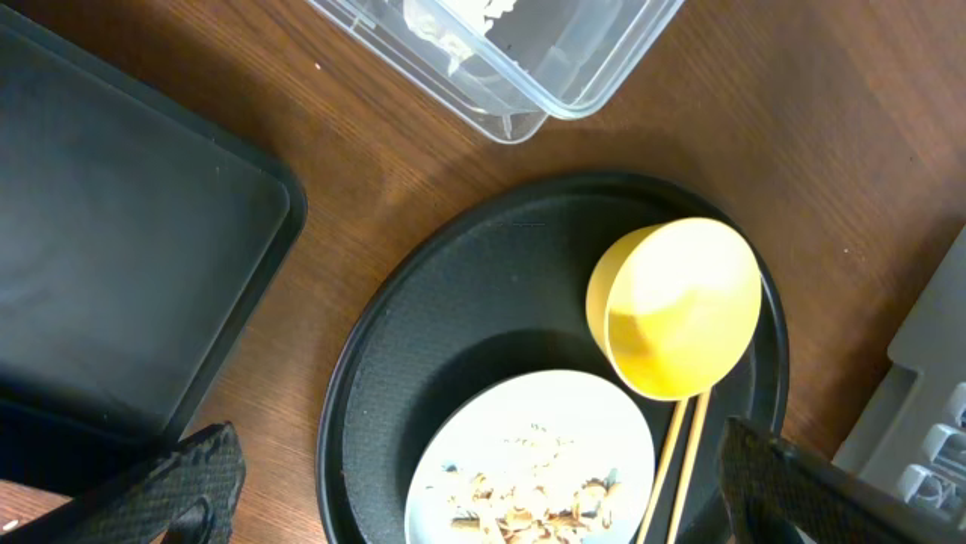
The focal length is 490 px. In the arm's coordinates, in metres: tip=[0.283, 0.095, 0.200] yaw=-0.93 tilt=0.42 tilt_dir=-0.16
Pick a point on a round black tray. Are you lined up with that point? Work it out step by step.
Round black tray: pixel (471, 322)
Spot straight below the gripper: (374, 272)
Offset right in the picture ≈ 0.061 m
Offset up in the picture ≈ -0.035 m
Picture right, in the arm's axes = (cos(yaw), sin(yaw)) = (cos(-0.93), sin(-0.93)) = (0.598, -0.802)
Picture up, in the arm's axes = (-sin(yaw), cos(yaw)) = (0.802, 0.598)
Move = offset right × picture right + offset up × picture up = 0.061 × (0.598, -0.802) + (-0.035) × (0.802, 0.598) = (0.008, -0.070) m
Target = tip + move = (0.283, 0.095) + (0.008, -0.070) = (0.291, 0.025) m
Distance to move = √(0.008² + (-0.070)²) = 0.070 m
Lined up (within 0.02 m)? 0.070 ≥ 0.02, so no
